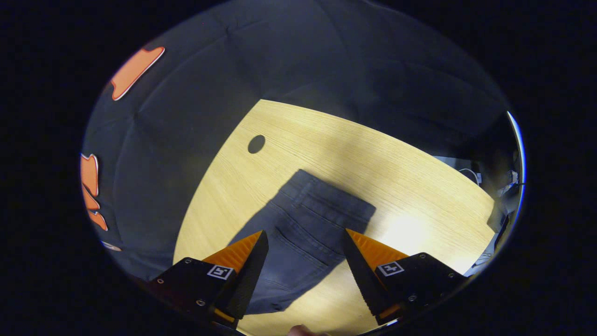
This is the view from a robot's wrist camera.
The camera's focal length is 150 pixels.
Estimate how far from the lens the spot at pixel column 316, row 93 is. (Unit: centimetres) Close to 44.6 centimetres.
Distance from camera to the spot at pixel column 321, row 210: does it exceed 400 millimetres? no
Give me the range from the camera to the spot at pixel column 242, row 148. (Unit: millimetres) It's roughly 368 millimetres from the lens.
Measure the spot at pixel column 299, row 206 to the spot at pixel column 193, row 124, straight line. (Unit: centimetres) 31.6 centimetres
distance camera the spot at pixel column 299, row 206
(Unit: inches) Roughly 9.6 inches from the viewpoint.
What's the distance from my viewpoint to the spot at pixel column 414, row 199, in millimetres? I'd estimate 186 millimetres.
